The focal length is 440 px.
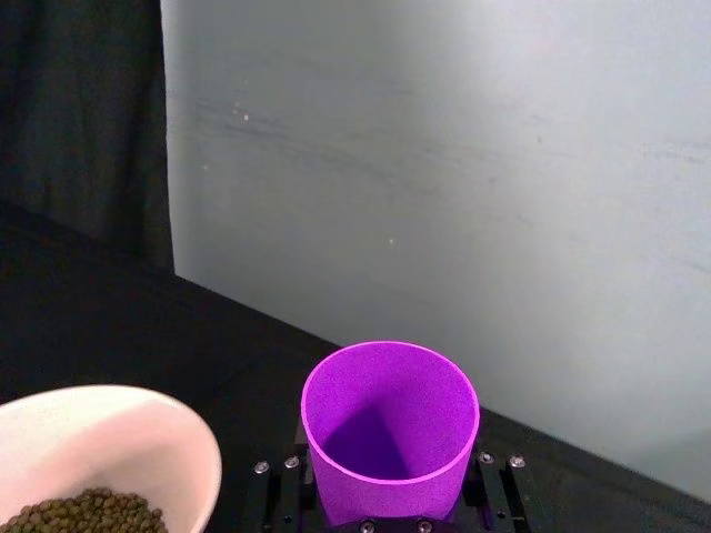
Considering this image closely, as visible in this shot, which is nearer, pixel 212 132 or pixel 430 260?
pixel 430 260

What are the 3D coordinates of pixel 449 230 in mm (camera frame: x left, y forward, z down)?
(-150, 692, -58)

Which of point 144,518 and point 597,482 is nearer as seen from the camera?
point 144,518

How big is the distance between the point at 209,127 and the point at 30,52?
28.6 cm

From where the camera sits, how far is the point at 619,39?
1.779ft

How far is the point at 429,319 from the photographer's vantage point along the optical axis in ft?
2.45

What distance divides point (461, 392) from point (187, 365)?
12.73 inches

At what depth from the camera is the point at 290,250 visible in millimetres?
824

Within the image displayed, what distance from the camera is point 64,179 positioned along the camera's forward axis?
777 millimetres

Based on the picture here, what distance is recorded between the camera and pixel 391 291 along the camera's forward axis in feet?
2.50

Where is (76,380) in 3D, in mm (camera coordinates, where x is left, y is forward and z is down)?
(232, 362, 95)

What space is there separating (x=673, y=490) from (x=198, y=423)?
387mm

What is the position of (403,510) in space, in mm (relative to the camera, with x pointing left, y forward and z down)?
(-13, 117, 66)

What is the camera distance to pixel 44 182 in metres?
0.77

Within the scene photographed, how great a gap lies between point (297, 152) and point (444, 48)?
29.2 centimetres

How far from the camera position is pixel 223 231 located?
2.884 feet

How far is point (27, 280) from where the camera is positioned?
18.99 inches

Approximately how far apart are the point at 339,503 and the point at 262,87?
757mm

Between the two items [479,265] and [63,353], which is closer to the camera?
[63,353]

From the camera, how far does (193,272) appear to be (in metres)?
0.94

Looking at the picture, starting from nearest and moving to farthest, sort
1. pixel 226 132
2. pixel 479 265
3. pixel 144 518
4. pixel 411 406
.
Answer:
pixel 411 406
pixel 144 518
pixel 479 265
pixel 226 132

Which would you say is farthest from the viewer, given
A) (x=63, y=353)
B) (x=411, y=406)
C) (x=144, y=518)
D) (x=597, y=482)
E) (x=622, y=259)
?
(x=622, y=259)

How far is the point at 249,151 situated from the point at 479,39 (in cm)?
43.1
